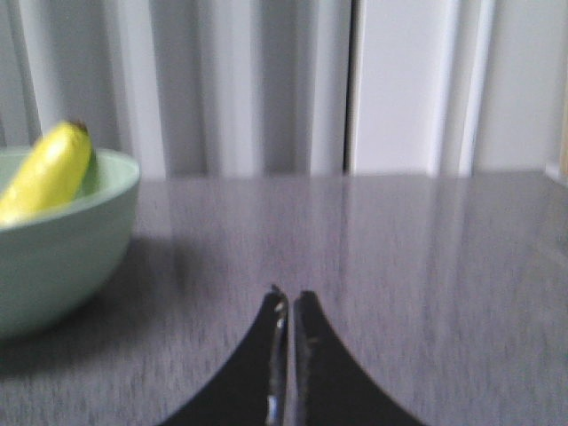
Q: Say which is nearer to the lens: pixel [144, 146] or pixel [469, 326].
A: Pixel [469, 326].
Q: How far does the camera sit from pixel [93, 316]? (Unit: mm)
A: 299 millimetres.
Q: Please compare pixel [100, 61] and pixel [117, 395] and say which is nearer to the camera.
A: Pixel [117, 395].
